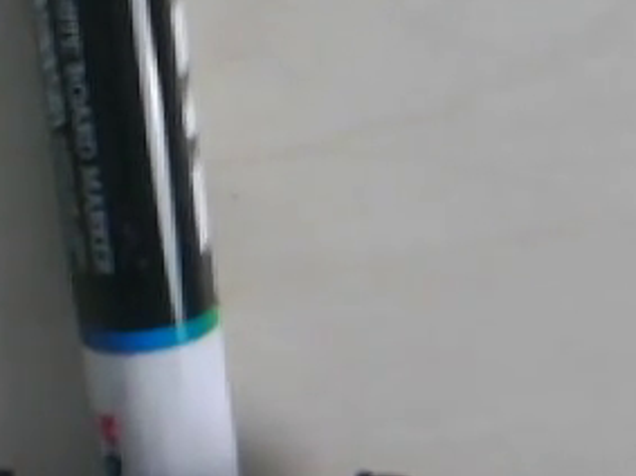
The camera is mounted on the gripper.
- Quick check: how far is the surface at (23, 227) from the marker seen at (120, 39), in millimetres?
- 28 mm
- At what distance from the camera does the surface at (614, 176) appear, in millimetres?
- 127 mm
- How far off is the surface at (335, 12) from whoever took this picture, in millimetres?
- 118 mm
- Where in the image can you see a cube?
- not found
